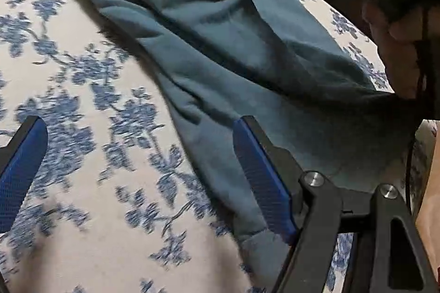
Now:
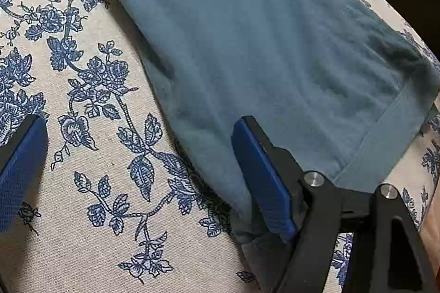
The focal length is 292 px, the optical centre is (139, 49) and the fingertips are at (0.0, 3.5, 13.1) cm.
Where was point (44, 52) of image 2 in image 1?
[88, 95]
